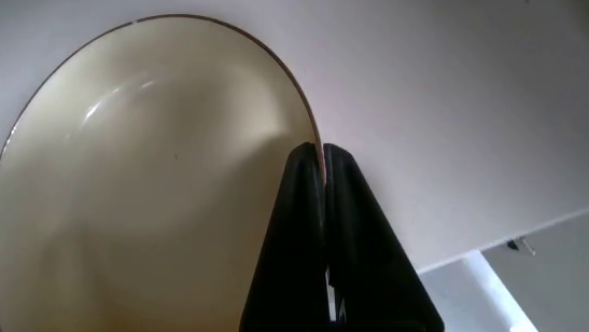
How far is the point at 241,11 from where the picture was taken?
19.6 cm
Distance, the point at 180,322 to the small shallow dish at 144,187?
6.8 cm
please estimate depth for the small shallow dish at 144,187
17.8 cm
What's the length of the vector from the point at 349,79 to the point at 561,152?
9.9 cm
what depth is the point at 69,161 at
18.6 cm
Depth to the point at 94,205, please.
18.2 cm
What's the distance to the point at 180,322 from the camera position?
15.6 cm
how far away is the point at 499,54 from the camera in this shot
16.4 cm
